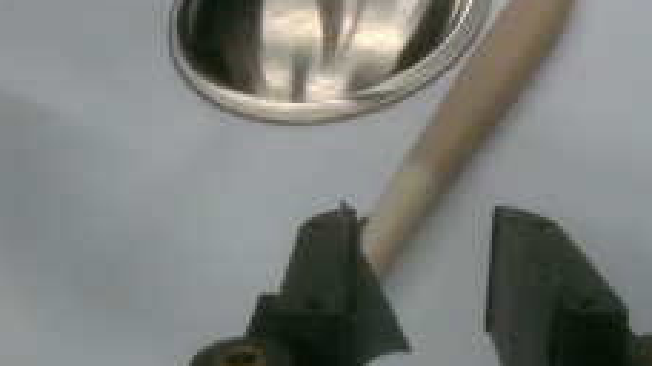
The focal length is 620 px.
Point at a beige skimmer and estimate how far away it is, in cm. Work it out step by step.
Location: (473, 75)
Edges: (444, 99), (488, 131)
Size in pixels = √((488 − 444)² + (131 − 99)²) = 54 px
Actual size ≈ 2.0 cm
Depth = focal length × actual size / size in pixels = 620 × 2.0 / 54 = 23.0 cm
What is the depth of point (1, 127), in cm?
27.6
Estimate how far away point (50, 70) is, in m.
0.290
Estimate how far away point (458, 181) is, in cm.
22.8
